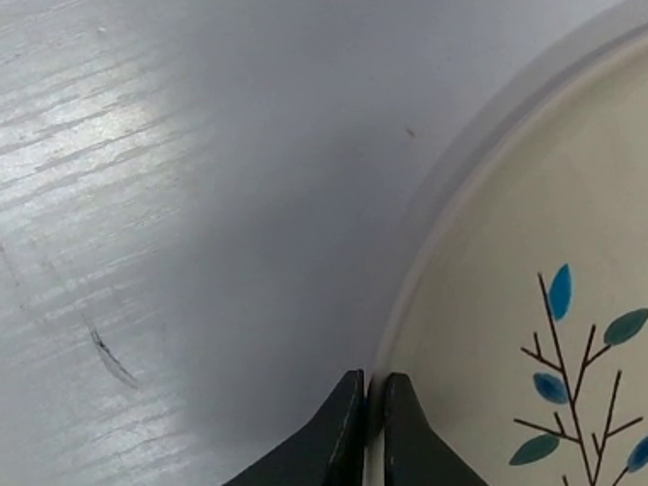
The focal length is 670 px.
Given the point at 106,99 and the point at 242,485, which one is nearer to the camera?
the point at 242,485

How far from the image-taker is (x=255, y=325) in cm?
14.9

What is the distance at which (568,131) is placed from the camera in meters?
0.142

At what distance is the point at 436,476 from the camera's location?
0.277 ft

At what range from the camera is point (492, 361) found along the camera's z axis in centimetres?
15.2

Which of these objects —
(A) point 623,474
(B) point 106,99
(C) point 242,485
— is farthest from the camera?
(A) point 623,474

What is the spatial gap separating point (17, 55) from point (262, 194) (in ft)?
0.168

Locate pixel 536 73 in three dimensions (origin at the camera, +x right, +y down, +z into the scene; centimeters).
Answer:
(4.6, -3.7, 14.4)

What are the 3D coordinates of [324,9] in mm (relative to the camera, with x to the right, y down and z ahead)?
(0, -46, 138)

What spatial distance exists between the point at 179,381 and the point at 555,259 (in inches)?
3.51

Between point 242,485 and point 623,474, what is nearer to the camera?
point 242,485

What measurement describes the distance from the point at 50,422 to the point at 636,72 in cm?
14.9

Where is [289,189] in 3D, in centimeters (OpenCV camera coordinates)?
(-0.7, -1.1, 14.4)

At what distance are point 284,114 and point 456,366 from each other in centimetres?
6.8

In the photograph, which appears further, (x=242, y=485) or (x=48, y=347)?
(x=48, y=347)

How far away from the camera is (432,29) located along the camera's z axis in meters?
0.140

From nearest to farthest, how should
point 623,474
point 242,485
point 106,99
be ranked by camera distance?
point 242,485, point 106,99, point 623,474

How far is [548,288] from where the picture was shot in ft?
0.492

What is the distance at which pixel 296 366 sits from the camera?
0.501ft

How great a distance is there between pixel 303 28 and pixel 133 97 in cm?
3.6

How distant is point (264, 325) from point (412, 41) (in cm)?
6.8

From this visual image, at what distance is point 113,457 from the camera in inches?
6.00

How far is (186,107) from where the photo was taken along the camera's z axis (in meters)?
0.139
